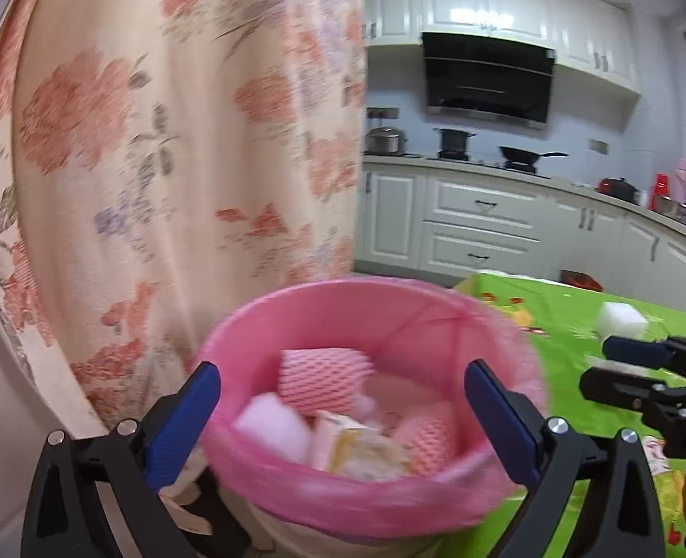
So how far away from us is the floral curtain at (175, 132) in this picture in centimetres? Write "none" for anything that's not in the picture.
~23.4 cm

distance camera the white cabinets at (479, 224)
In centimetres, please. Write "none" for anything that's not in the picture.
~159.8 cm

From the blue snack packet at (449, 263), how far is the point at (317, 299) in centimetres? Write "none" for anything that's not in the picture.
none

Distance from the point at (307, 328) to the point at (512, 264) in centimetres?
~167.2 cm

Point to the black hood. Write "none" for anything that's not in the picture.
(489, 79)

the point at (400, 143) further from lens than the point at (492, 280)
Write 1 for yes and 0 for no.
1

